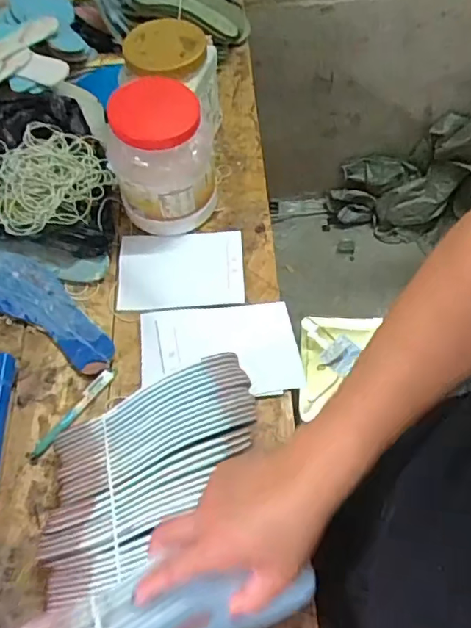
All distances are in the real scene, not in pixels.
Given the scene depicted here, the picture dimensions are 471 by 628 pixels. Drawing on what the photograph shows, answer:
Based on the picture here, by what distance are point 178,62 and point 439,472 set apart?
0.643 metres

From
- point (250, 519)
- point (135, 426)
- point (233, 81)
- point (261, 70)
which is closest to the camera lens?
point (250, 519)

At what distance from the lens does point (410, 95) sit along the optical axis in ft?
4.555

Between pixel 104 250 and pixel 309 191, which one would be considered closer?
pixel 104 250

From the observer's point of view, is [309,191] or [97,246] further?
[309,191]

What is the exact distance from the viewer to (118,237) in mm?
798

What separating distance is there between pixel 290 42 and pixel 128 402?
39.29 inches

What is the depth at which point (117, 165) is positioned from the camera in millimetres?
715

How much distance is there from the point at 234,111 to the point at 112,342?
476 millimetres

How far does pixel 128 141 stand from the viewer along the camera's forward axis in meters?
0.671

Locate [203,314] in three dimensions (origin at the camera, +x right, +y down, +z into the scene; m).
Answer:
(-0.043, 0.001, 0.731)

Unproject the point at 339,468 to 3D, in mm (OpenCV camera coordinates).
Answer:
(69, 101, 354)

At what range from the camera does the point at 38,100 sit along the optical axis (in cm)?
82.9

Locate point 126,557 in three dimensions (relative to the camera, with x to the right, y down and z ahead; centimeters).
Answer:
(-10.6, 23.7, 53.2)

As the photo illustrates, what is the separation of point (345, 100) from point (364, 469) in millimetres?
1249

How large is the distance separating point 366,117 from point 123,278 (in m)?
0.989

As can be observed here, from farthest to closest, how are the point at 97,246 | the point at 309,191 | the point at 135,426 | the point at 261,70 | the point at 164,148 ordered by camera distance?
the point at 309,191
the point at 261,70
the point at 97,246
the point at 164,148
the point at 135,426

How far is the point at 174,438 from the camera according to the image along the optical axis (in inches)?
22.98

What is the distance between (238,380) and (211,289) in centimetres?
17.2

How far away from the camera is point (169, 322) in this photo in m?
0.726

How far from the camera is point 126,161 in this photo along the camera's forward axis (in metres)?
0.700

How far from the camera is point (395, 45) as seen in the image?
1.258 meters
